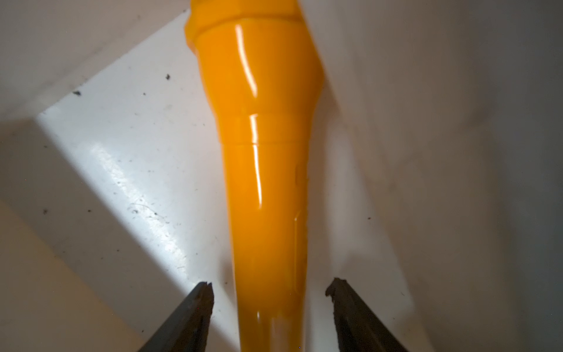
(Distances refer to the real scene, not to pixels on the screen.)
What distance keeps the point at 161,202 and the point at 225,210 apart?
3.5 centimetres

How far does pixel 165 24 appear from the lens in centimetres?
9.2

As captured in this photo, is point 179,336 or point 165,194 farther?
point 165,194

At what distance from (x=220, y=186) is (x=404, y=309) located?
0.547 feet

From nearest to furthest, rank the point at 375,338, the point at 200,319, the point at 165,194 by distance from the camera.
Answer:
the point at 375,338, the point at 200,319, the point at 165,194

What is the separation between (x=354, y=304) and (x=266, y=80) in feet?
0.281

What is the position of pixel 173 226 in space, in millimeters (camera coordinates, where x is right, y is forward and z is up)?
(-56, 111, -25)

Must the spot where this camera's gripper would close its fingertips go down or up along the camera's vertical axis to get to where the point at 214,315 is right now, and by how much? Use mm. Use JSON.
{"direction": "down", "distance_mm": 30}

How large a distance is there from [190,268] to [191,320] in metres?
0.043

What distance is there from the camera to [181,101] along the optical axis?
0.326ft

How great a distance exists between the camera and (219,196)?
11.3 centimetres

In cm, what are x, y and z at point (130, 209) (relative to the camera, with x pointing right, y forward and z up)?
(-7.6, 10.5, -1.5)

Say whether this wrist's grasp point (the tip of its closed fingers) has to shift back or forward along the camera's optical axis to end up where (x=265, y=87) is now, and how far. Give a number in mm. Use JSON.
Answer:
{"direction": "back", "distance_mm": 31}

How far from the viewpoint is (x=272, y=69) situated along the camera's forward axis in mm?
63

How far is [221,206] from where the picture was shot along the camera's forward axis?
0.114 meters

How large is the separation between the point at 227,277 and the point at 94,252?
73 millimetres

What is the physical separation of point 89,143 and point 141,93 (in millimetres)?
34

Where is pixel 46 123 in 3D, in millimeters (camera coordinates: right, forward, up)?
(-104, 91, 24)

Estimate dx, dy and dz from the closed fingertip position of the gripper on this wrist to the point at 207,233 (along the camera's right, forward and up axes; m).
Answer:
(-0.044, 0.021, 0.021)

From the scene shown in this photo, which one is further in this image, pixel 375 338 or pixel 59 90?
pixel 59 90

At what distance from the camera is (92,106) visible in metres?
0.093

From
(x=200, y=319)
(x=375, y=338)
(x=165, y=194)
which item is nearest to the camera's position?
(x=375, y=338)

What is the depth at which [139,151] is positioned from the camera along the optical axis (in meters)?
0.100

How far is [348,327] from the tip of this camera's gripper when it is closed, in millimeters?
30

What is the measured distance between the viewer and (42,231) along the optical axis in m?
0.099

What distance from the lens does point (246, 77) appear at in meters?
0.062

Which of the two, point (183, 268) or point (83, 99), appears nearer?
point (83, 99)
